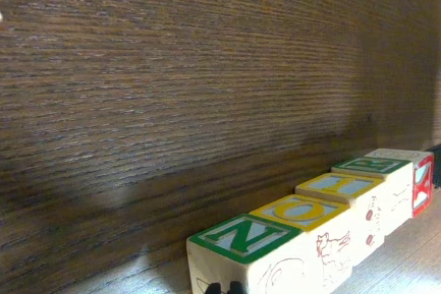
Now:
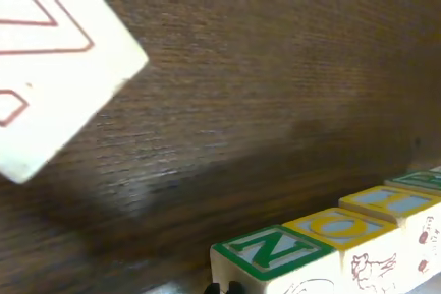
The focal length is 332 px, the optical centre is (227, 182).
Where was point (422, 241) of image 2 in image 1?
[368, 218]
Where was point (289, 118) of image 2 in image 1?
[225, 94]
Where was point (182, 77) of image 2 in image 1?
[91, 49]
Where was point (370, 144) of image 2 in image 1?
[318, 121]
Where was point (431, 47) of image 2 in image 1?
[379, 20]
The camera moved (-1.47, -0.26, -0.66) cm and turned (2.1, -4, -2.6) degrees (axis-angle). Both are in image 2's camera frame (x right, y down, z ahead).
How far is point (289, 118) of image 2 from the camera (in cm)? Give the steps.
Match in image 1: (225, 94)
Lens distortion: small
Corrected for the turn = (225, 94) rotated by (-2.1, 4, 2.6) degrees = (252, 107)
Parallax in x = 252 - 289 = -37 px
Pixels from centre = 252 - 227 = 25 px
Depth = (focal length · move right - pixels from centre · move ahead) / parallax = (332 · (-1.47) - 25 · (-0.66)) / (-37) = (-488.04 - (-16.5)) / (-37) = -471.54 / (-37) = 12.7 cm
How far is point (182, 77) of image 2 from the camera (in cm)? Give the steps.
Match in image 1: (91, 49)
Lens distortion: small
Corrected for the turn = (91, 49) rotated by (-2.1, 4, 2.6) degrees = (125, 61)
Parallax in x = 125 - 182 = -57 px
Pixels from centre = 125 - 227 = -102 px
Depth = (focal length · move right - pixels from centre · move ahead) / parallax = (332 · (-1.47) - (-102) · (-0.66)) / (-57) = (-488.04 - 67.32) / (-57) = -555.36 / (-57) = 9.7 cm
